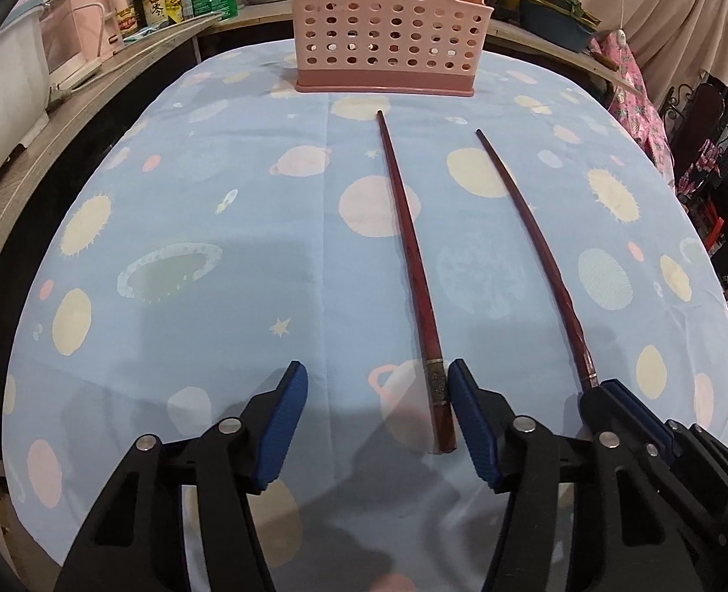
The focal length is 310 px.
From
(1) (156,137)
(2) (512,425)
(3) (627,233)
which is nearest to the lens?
(2) (512,425)

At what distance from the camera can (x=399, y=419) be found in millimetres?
119

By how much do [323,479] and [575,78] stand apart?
99.2cm

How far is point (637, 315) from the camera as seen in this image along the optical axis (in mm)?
139

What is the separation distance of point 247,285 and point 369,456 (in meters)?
0.10

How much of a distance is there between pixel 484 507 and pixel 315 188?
0.628 ft

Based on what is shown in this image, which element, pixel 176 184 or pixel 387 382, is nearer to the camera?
pixel 387 382

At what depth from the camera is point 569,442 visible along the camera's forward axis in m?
0.06

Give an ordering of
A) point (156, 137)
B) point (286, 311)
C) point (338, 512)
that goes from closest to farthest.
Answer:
point (338, 512) → point (286, 311) → point (156, 137)

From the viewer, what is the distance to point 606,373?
124 mm

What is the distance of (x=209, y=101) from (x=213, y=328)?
26.5 centimetres

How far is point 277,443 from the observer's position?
81mm

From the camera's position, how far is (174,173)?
189mm

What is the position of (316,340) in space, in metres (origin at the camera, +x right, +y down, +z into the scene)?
(-0.021, 0.020, 0.134)

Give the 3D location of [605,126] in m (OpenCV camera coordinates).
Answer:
(0.328, -0.229, 0.268)

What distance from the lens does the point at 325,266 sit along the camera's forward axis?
152mm

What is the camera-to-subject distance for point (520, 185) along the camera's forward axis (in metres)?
0.19

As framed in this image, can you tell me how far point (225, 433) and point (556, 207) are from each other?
0.23 m

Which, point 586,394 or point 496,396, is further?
point 586,394

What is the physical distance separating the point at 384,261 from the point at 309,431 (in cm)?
8.9

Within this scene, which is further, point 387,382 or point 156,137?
point 156,137

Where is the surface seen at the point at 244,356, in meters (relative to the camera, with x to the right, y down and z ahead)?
(-0.054, 0.027, 0.130)

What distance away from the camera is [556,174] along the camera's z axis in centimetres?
19.7
